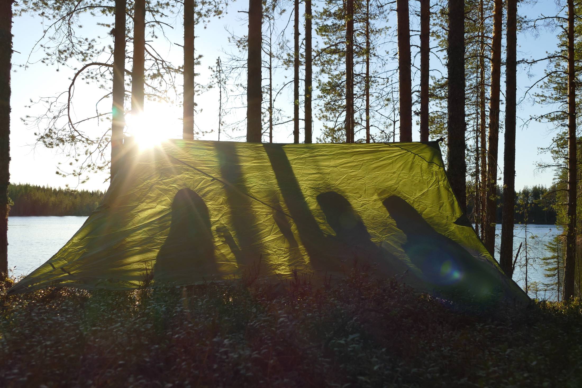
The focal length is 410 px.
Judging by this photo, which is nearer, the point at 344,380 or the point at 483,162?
the point at 344,380

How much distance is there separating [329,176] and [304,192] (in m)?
0.59

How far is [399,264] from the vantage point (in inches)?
220

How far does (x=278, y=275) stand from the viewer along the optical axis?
536 centimetres

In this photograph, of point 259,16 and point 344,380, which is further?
point 259,16

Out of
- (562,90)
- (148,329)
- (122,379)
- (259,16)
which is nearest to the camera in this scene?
(122,379)

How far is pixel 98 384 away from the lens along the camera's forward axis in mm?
2893

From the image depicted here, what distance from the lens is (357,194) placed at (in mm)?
6637

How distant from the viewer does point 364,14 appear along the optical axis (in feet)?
50.3

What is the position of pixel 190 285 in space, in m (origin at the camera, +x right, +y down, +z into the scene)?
(-1.30, 1.19, 5.35)

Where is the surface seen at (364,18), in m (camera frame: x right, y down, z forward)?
(2.38, -5.64, 13.30)

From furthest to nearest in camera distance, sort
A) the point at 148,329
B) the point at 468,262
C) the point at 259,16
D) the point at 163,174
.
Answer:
the point at 259,16
the point at 163,174
the point at 468,262
the point at 148,329

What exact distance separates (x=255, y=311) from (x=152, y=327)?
1029mm

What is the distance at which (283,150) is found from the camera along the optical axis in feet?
24.0

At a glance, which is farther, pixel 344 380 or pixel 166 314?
pixel 166 314

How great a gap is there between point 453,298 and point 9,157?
7.68 meters

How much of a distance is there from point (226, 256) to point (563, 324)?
410 centimetres

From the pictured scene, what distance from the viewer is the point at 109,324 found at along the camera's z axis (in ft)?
13.5

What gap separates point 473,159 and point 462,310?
1086cm

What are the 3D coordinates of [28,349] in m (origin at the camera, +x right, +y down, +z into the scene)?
(-2.26, 1.34, 3.55)

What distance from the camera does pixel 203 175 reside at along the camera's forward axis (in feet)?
21.8

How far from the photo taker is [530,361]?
3.39 meters

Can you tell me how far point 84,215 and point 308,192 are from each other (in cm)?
5608
